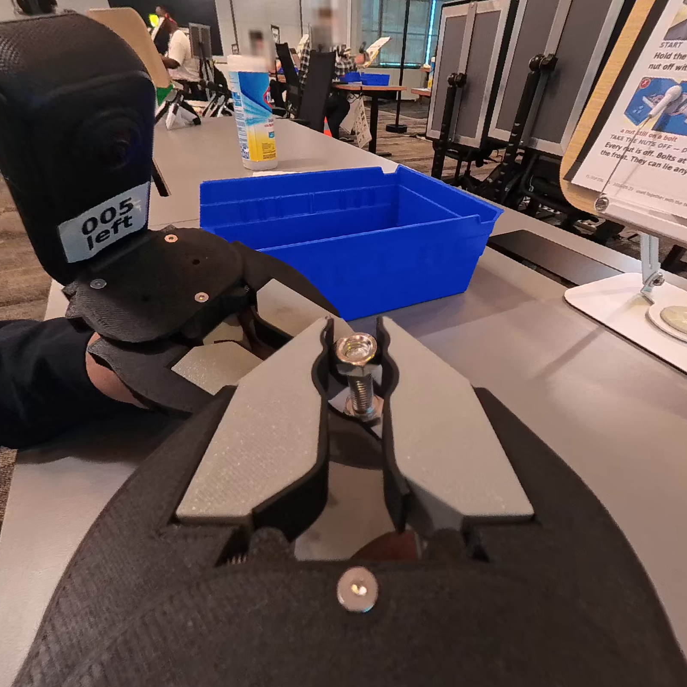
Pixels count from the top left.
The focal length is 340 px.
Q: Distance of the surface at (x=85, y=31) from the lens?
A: 10.4 centimeters
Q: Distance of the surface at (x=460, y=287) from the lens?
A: 41.8 centimeters
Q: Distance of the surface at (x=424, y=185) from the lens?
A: 46.6 centimeters
